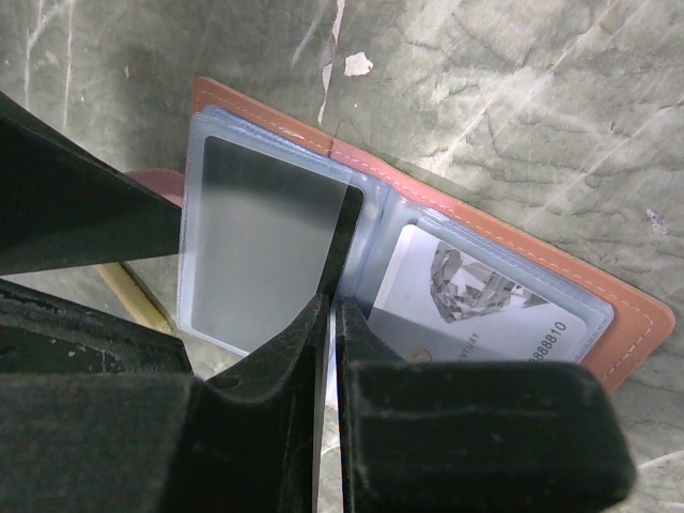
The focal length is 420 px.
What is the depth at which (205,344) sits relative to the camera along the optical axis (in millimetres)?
213

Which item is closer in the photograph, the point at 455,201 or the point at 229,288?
the point at 455,201

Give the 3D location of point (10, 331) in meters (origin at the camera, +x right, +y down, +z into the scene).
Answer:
(-0.066, 0.015, 0.080)

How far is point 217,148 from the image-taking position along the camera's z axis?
0.446 feet

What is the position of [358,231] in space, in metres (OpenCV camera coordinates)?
(0.003, -0.007, 0.132)

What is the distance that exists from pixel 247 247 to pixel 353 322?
5.6 centimetres

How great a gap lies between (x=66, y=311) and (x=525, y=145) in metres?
0.111

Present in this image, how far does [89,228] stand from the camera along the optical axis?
14.3 cm

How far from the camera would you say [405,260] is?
0.407 ft

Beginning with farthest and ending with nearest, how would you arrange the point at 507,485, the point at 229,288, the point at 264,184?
the point at 229,288
the point at 264,184
the point at 507,485

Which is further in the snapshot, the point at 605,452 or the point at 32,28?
the point at 32,28

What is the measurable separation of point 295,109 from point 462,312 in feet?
0.268

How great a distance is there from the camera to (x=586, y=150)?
9.9 centimetres

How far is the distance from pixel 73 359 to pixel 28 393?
0.065m

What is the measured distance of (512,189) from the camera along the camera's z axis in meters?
0.111

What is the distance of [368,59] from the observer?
0.384ft

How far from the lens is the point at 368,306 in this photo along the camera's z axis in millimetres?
138
